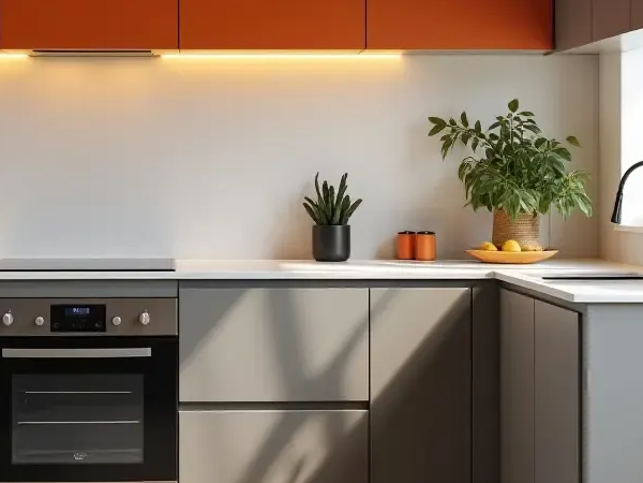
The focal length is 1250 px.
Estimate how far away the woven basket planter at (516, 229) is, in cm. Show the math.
Edges: (492, 229), (539, 229)
Physical size ≈ 16.1 cm
Apparent size = 539 − 492 = 47 px
Depth = focal length × physical size / apparent size = 1250 × 16.1 / 47 = 428.2 cm
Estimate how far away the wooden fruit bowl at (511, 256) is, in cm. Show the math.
Edges: (467, 252), (555, 254)
Physical size ≈ 28.8 cm
Apparent size = √((555 − 467)² + (254 − 252)²) = 88 px
Depth = focal length × physical size / apparent size = 1250 × 28.8 / 88 = 409.1 cm
